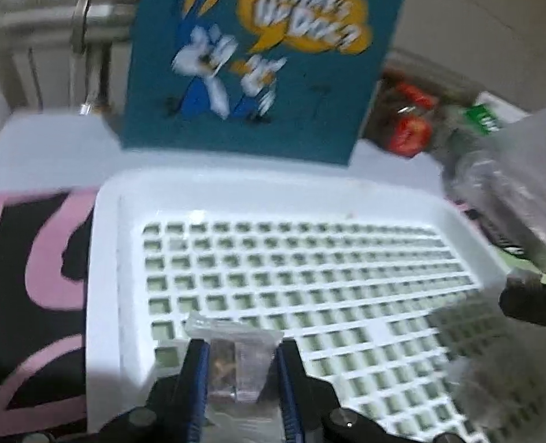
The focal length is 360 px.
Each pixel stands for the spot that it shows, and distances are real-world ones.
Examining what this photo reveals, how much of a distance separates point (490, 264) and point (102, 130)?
399mm

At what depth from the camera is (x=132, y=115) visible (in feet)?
1.006

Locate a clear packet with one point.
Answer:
[239, 368]

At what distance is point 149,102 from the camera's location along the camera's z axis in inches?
12.09

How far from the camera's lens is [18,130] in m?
0.305

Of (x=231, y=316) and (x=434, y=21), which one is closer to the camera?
(x=231, y=316)

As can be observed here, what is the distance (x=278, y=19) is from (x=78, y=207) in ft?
0.820

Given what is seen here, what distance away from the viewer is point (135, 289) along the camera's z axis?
6.96 inches

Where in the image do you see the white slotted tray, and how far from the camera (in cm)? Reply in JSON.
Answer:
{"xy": [109, 284], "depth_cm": 14.8}

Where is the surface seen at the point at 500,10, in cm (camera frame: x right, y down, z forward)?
(136.6, -128.7, 151.3)

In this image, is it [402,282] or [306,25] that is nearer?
[402,282]

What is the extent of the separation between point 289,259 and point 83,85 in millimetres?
335

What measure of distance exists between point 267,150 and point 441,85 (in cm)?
35.3

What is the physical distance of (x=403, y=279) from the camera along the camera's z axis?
249mm

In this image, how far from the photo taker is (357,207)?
294 mm

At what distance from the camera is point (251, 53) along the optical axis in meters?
0.320

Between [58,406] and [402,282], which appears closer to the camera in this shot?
[58,406]

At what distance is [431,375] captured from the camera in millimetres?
184

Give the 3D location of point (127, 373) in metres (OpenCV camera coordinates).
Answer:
(-0.061, 0.064, 0.131)
